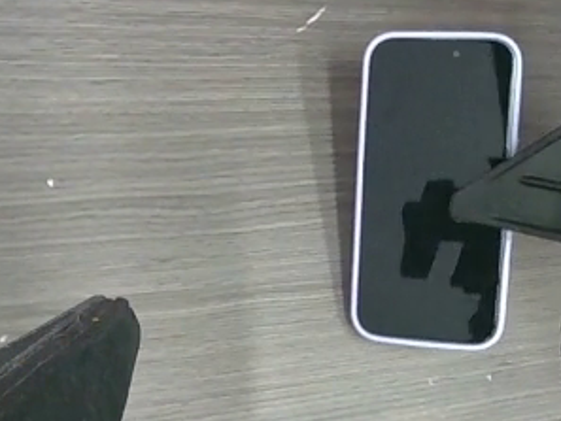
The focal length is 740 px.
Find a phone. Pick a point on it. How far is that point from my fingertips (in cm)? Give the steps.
Where the fingertips would meet: pixel (347, 319), depth ≈ 14.9 cm
Phone: pixel (441, 91), depth ≈ 36.4 cm
Ahead = object depth - fingertip depth = 36.4 - 14.9 = 21.5 cm
Right of the fingertips ≈ 4.1 cm
Down from the fingertips ≈ -8.5 cm
Straight-line distance = √(ahead² + right² + down²) = √(21.5² + 4.1² + (-8.5)²) = 23.5 cm
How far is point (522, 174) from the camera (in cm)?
33.4
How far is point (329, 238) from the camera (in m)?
0.380
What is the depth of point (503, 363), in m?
0.399
